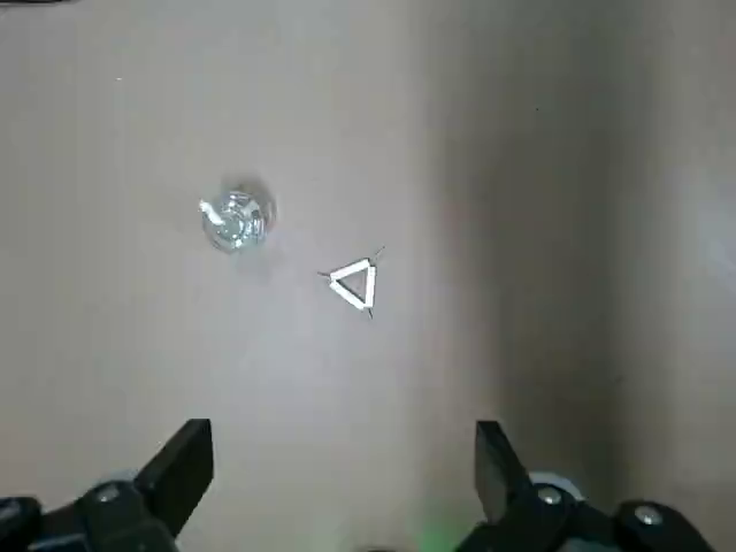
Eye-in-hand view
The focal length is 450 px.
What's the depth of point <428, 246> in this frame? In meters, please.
about 0.604 meters
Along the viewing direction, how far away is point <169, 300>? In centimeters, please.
about 62.5 centimeters
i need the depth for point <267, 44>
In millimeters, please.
about 556 millimeters
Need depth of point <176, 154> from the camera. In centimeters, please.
about 58.5 centimeters
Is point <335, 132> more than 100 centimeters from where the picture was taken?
no
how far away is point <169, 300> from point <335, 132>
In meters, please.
about 0.327 meters
